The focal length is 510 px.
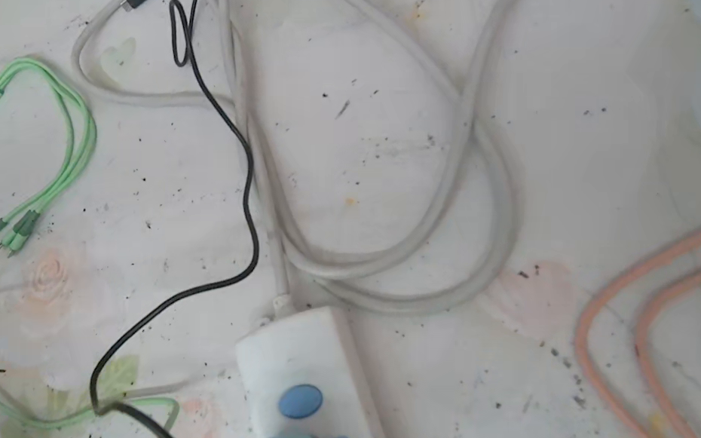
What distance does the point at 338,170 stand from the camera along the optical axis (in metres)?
0.28

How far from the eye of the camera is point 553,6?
11.08 inches

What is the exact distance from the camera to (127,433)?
265mm

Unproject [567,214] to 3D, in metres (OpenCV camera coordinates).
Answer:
(0.086, -0.001, 0.252)

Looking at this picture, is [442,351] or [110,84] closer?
[442,351]

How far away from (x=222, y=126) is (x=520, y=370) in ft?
0.65

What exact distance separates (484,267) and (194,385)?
15.5 centimetres

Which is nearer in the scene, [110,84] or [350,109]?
[350,109]

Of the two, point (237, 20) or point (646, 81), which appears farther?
point (237, 20)

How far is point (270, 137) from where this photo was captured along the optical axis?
0.30 meters

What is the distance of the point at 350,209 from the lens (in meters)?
0.28

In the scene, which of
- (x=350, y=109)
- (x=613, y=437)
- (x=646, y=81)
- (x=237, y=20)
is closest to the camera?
(x=613, y=437)

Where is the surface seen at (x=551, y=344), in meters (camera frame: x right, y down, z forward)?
(0.076, 0.048, 0.239)

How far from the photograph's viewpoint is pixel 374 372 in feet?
0.82

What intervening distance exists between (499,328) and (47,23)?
1.306 ft

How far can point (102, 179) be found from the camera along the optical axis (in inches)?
12.61

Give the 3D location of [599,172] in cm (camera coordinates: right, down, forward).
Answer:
(9.8, -1.8, 25.5)

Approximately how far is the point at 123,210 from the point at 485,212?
0.693 ft

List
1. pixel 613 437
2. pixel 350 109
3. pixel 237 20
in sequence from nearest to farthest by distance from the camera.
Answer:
pixel 613 437 → pixel 350 109 → pixel 237 20

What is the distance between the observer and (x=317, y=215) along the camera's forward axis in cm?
27.8

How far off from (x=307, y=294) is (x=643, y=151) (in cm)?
15.1

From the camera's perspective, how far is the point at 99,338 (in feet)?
0.94

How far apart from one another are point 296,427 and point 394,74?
17.7 cm
